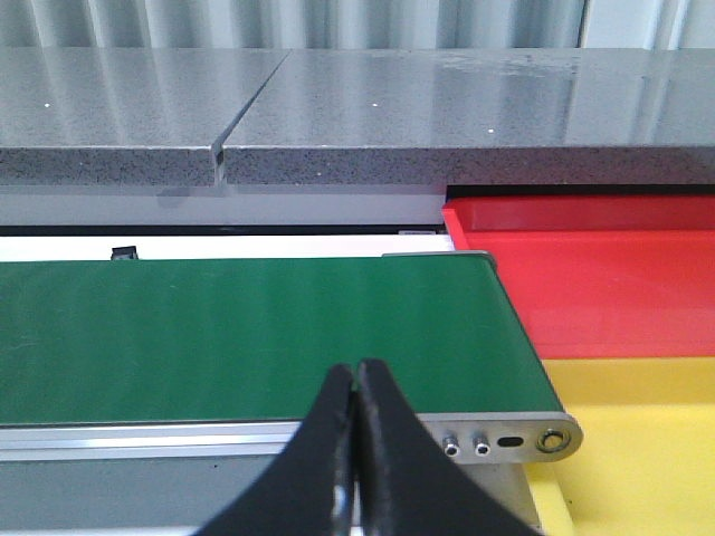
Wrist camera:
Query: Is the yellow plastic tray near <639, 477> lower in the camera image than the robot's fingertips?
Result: Yes
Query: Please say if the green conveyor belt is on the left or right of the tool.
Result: Left
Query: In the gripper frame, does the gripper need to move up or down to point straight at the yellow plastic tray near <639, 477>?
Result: Down
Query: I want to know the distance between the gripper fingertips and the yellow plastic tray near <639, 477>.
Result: 25.6 cm
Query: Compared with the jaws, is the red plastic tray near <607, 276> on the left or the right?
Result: Right
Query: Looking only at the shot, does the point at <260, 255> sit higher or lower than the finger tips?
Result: Higher
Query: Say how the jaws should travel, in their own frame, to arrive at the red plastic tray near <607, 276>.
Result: 21.7 cm right; 11.7 cm down; 35.4 cm forward
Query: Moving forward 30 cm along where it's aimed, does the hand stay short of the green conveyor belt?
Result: No
